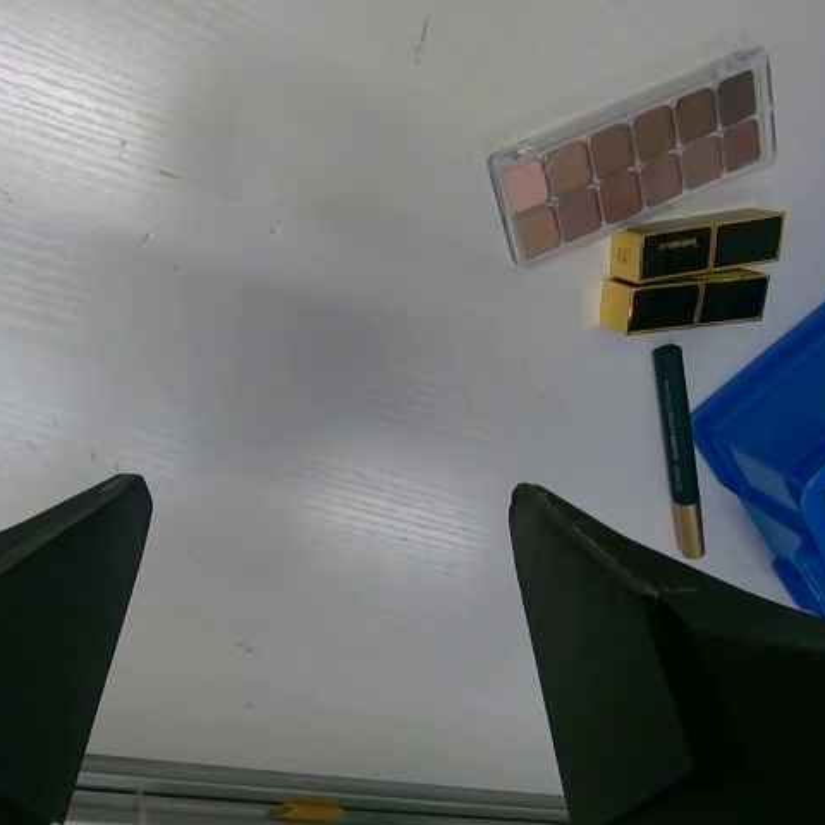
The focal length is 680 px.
(1) Along the line the hand is pointing, how far ahead of the fingertips does the blue divided bin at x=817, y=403 lie?
Solution: 0.126 metres
(2) To center the gripper on the blue divided bin, go left or right?
Solution: right
